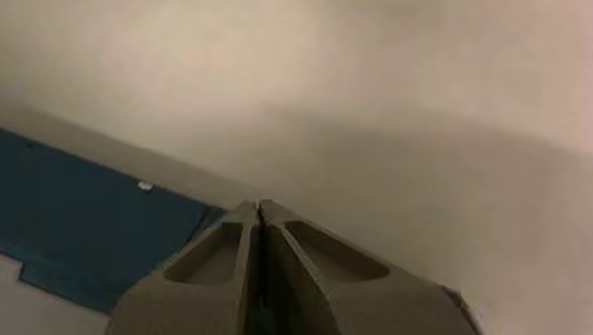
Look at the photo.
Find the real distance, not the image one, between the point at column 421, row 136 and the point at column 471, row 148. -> ~1.9 centimeters
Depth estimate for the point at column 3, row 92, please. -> About 20.9 centimeters from the camera.
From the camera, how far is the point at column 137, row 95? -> The depth is 20.8 centimeters.
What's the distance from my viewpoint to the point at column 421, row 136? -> Somewhere near 20.9 centimeters.
